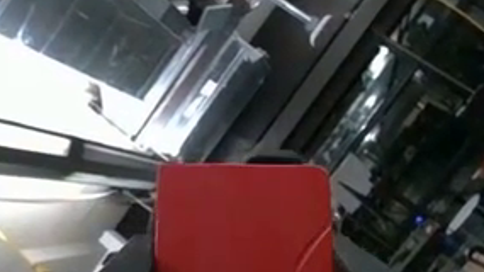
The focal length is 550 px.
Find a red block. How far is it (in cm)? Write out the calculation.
Position in the image: (242, 218)
Edges: (155, 249), (332, 249)
Size in the image = 332 - 155 = 177 px
Physical size ≈ 3.0 cm
Depth = focal length × physical size / size in the image = 550 × 3.0 / 177 = 9.3 cm
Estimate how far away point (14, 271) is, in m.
4.027
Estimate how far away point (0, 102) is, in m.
2.118
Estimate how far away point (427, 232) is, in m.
4.260
